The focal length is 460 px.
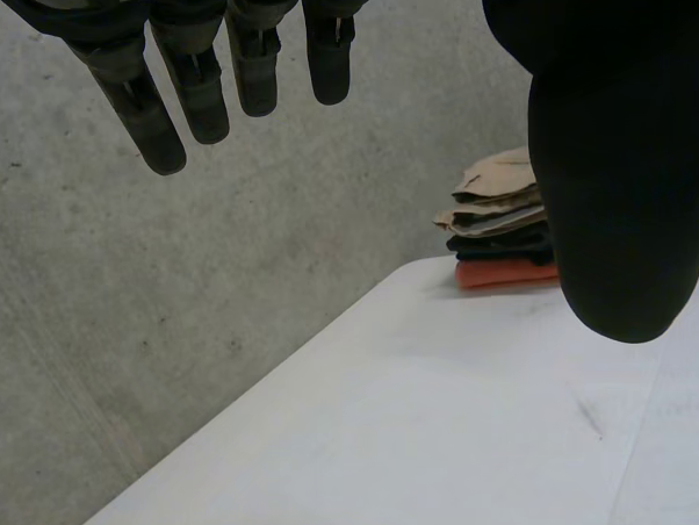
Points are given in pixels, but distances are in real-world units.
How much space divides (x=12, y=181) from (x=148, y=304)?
0.726ft

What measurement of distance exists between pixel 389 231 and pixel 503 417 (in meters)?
0.613

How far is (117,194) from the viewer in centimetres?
62.3

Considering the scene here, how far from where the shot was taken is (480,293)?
2.242 ft

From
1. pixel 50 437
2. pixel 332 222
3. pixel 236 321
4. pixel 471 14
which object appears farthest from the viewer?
pixel 471 14

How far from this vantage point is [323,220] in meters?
0.867

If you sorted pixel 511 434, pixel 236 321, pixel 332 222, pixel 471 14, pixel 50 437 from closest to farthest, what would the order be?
1. pixel 511 434
2. pixel 50 437
3. pixel 236 321
4. pixel 332 222
5. pixel 471 14

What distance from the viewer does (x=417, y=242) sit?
3.441 feet

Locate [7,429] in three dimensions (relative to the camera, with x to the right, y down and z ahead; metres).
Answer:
(-0.396, 0.193, 0.515)

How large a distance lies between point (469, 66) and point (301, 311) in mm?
894

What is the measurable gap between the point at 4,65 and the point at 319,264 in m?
0.533

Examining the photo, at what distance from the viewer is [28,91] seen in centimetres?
56.5

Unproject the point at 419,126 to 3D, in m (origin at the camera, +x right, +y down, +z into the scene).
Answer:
(0.168, -0.327, 1.097)

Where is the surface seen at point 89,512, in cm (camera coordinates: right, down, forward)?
(-32.7, 31.6, 56.0)

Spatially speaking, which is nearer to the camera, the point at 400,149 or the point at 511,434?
the point at 511,434

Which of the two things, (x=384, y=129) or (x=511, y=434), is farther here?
(x=384, y=129)

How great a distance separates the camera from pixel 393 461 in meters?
0.422

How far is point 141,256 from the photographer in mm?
636

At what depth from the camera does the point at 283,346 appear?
779 millimetres

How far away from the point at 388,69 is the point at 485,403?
832mm

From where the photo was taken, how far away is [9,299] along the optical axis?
1.737 ft

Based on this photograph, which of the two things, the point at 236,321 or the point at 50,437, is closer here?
the point at 50,437

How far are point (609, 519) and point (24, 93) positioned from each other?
73.7 centimetres
